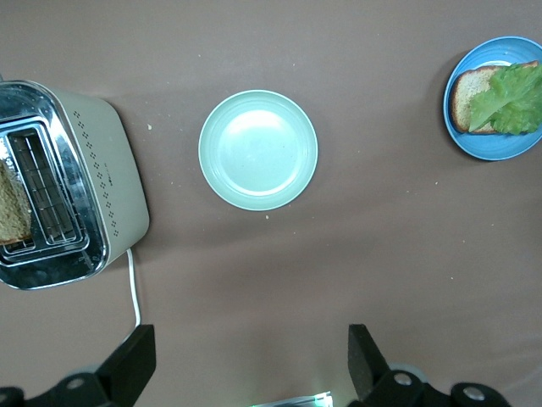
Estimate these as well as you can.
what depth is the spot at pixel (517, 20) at 547 millimeters
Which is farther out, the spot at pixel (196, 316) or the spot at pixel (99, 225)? the spot at pixel (196, 316)
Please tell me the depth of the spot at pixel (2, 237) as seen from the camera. 384 millimeters
